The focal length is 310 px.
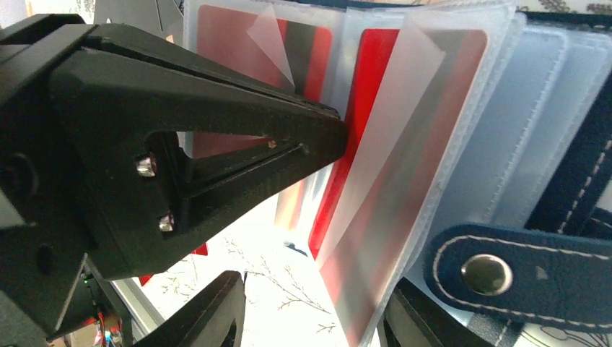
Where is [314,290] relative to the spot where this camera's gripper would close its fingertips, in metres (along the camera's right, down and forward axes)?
(0.001, 0.020, 0.050)

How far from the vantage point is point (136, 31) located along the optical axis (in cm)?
9.3

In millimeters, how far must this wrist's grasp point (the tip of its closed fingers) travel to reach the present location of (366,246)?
20

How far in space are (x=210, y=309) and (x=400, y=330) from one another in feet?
0.148

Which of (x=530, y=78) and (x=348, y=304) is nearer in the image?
(x=530, y=78)

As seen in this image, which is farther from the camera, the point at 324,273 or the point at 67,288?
the point at 324,273

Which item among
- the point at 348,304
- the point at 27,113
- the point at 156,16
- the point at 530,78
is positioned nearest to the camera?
the point at 27,113

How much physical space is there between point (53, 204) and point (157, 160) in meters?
0.026

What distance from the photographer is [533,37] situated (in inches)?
2.97

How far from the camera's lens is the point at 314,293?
0.477ft

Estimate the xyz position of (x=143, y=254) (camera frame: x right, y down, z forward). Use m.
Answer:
(-0.049, 0.023, 0.092)

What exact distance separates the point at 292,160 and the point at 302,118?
0.65 inches

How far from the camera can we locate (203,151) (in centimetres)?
12.5

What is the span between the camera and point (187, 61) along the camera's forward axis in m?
0.092

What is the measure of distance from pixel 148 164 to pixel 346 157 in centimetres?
6.3

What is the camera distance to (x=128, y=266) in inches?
3.64

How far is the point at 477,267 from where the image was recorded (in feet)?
0.226

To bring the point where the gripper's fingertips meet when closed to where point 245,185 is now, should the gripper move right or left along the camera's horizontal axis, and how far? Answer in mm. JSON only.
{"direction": "left", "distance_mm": 23}

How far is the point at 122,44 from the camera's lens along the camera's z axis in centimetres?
8.4

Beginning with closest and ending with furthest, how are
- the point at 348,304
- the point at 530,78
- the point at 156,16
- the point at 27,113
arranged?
the point at 27,113 → the point at 530,78 → the point at 348,304 → the point at 156,16

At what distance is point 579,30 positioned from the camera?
7.0 cm

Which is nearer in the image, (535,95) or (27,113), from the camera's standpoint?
(27,113)

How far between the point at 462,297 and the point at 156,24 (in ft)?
0.744

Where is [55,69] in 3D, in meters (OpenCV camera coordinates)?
(-0.053, -0.022, 0.064)

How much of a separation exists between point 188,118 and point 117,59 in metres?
0.021

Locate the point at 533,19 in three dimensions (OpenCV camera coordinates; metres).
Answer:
(0.056, -0.039, 0.076)

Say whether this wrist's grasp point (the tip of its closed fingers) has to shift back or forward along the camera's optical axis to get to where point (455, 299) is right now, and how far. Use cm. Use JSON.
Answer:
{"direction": "back", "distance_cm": 2.3}
